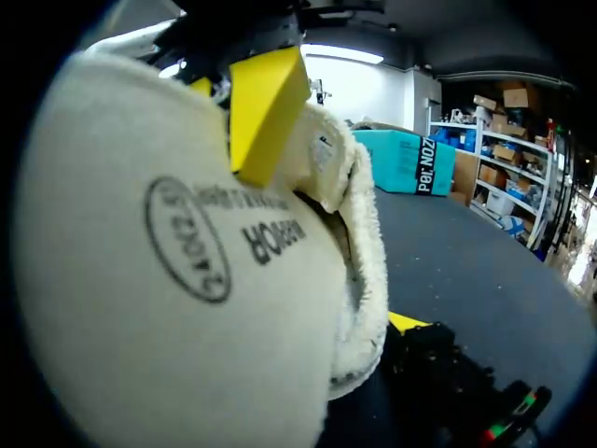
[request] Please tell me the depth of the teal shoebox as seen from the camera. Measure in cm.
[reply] 38.8 centimeters
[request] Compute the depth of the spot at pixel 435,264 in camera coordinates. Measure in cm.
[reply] 17.9 centimeters
